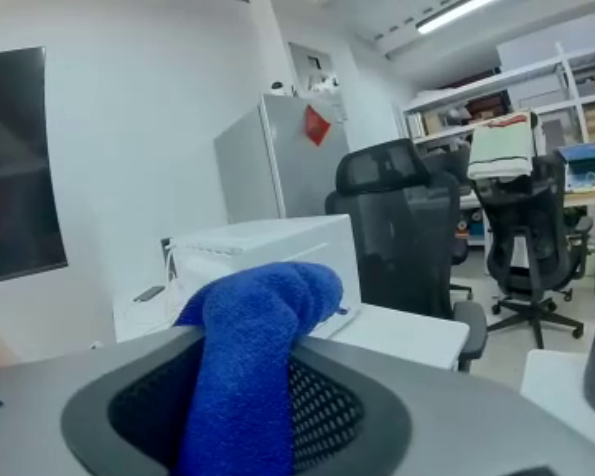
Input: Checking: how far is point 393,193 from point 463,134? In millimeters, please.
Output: They're about 2555 millimeters apart.
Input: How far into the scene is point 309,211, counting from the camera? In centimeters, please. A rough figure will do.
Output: Close to 107 centimeters.
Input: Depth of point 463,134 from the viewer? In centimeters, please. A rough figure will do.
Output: 260 centimeters from the camera.
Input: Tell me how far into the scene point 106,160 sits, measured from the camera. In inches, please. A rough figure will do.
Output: It's about 37 inches away.
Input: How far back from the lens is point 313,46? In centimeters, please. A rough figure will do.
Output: I'd say 157 centimeters.
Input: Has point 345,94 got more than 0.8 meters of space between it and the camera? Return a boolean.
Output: true
